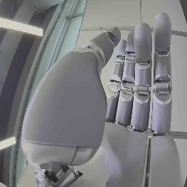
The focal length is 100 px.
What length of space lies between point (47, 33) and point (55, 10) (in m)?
0.418

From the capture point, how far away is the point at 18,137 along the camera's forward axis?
1537 millimetres

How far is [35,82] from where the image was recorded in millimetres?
1642

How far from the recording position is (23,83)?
155.7cm

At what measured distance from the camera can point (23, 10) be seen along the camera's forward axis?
132.2 centimetres

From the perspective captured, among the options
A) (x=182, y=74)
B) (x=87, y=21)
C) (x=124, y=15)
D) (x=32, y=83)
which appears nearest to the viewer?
(x=182, y=74)

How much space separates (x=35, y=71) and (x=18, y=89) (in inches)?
18.80

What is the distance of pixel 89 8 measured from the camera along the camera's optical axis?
133.6cm

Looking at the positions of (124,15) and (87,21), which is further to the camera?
(87,21)

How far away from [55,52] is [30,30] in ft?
2.290

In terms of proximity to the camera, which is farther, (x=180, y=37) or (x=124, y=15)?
(x=124, y=15)

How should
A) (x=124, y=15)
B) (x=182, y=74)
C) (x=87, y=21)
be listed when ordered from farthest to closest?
(x=87, y=21) → (x=124, y=15) → (x=182, y=74)

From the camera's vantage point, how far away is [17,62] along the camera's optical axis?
1.564 meters

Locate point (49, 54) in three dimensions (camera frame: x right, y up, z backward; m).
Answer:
(-0.875, 0.592, -1.746)

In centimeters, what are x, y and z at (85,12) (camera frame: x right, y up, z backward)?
(-15.3, 106.3, -135.0)

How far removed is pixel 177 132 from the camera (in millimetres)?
705

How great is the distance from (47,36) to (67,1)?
0.820m

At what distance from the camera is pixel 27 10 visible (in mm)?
1391

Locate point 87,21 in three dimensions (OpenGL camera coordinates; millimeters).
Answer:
(-107, 883, -1313)

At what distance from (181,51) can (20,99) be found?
250.8 centimetres

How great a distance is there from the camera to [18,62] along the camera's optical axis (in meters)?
1.584

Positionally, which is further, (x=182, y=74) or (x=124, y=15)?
(x=124, y=15)

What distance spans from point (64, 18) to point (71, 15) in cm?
16.3
